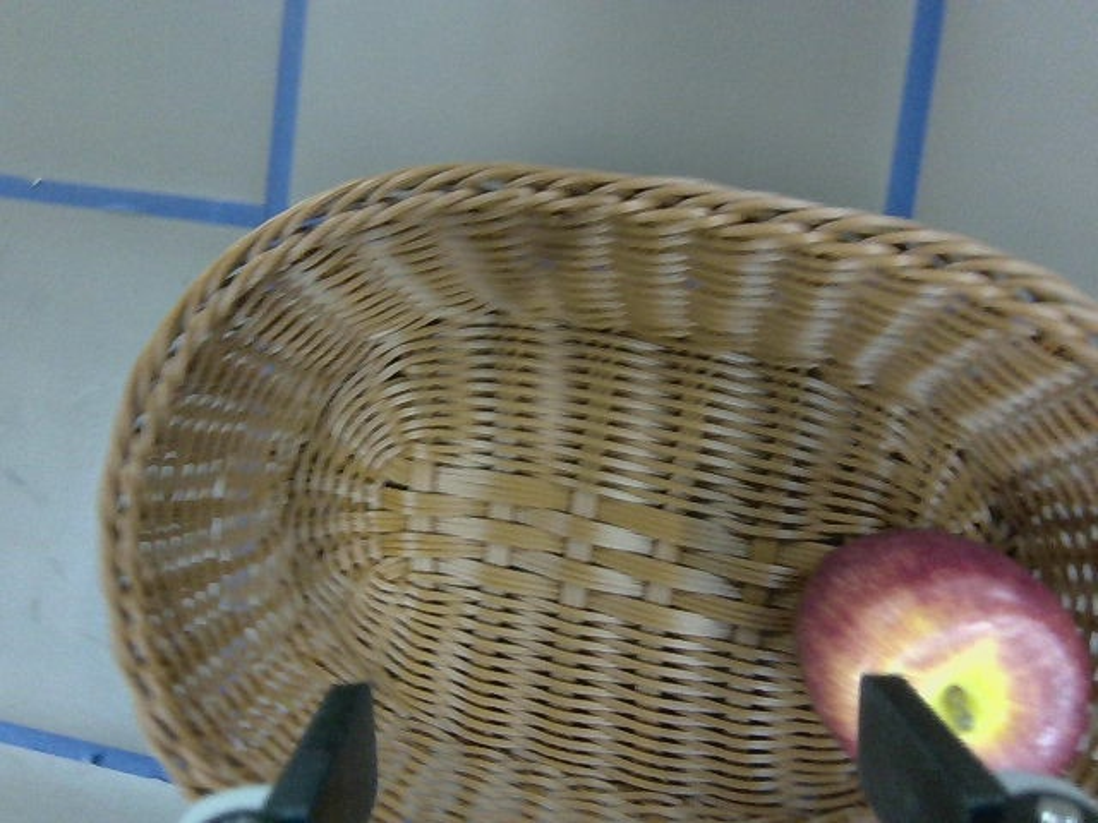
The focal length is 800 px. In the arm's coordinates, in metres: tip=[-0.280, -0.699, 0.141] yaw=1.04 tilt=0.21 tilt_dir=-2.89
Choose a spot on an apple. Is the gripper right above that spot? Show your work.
Apple: pixel (929, 607)
Spot straight below the gripper: (640, 581)
Error right in the picture ~ 0.084 m
Error up in the picture ~ 0.002 m
Picture right, in the arm's axes = (cos(yaw), sin(yaw)) = (cos(1.04), sin(1.04)) = (0.506, 0.862)
Picture up, in the arm's axes = (-sin(yaw), cos(yaw)) = (-0.862, 0.506)
Move = error right * picture right + error up * picture up = 0.084 * (0.506, 0.862) + 0.002 * (-0.862, 0.506) = (0.041, 0.073) m
Goal = tip + move = (-0.280, -0.699) + (0.041, 0.073) = (-0.239, -0.626) m
Distance to move = sqrt(0.041**2 + 0.073**2) = 0.084 m
Lined up (within 0.02 m)? 0.084 >= 0.02, so no
